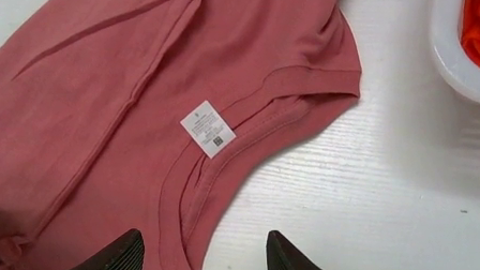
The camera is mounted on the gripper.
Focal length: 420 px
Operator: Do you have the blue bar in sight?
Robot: no
Operator: Point to the white label.
Robot: (208,129)
